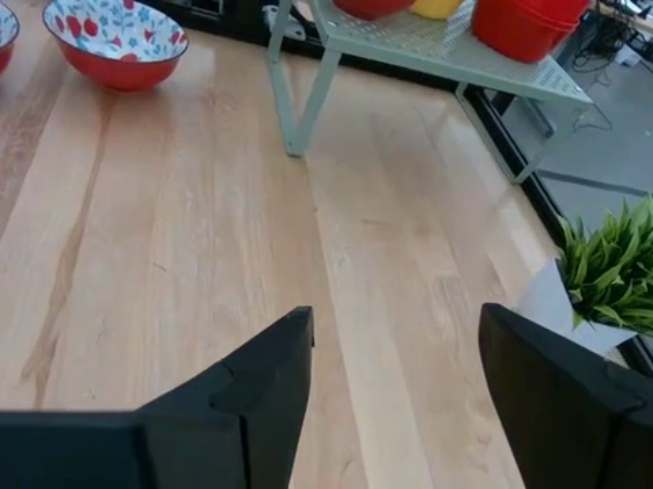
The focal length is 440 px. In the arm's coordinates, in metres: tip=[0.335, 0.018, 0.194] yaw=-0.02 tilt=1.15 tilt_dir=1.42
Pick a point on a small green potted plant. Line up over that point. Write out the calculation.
Small green potted plant: pixel (612, 292)
Going straight down, the gripper lands: below the picture
Offset right in the picture ≈ 0.224 m
Offset up in the picture ≈ 0.140 m
Picture right, in the arm's axes = (cos(yaw), sin(yaw)) = (cos(-0.02), sin(-0.02)) = (1.000, -0.020)
Picture up, in the arm's axes = (-sin(yaw), cos(yaw)) = (0.020, 1.000)
Move = offset right * picture right + offset up * picture up = 0.224 * (1.000, -0.020) + 0.140 * (0.020, 1.000) = (0.227, 0.136) m
New position = tip + move = (0.335, 0.018) + (0.227, 0.136) = (0.562, 0.154) m
Distance to move = sqrt(0.227^2 + 0.136^2) = 0.265 m
Already lined up (within 0.02 m)? 0.265 >= 0.02, so no
